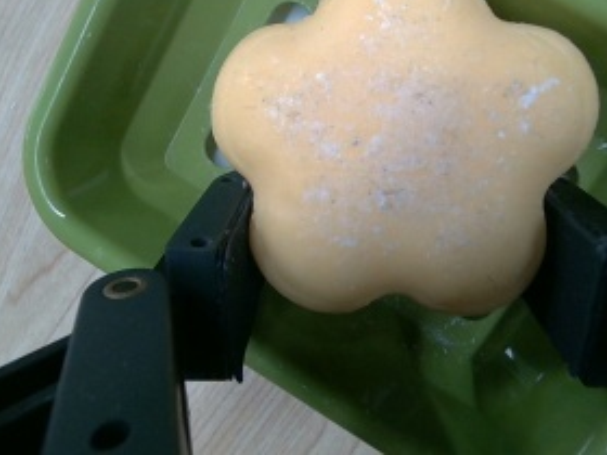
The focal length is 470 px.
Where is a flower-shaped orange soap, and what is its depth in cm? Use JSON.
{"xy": [406, 107], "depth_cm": 6.1}
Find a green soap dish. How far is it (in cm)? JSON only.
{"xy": [436, 384], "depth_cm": 10.1}
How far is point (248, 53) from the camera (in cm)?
6.6
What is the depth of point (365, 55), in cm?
6.2
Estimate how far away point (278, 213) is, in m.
0.07
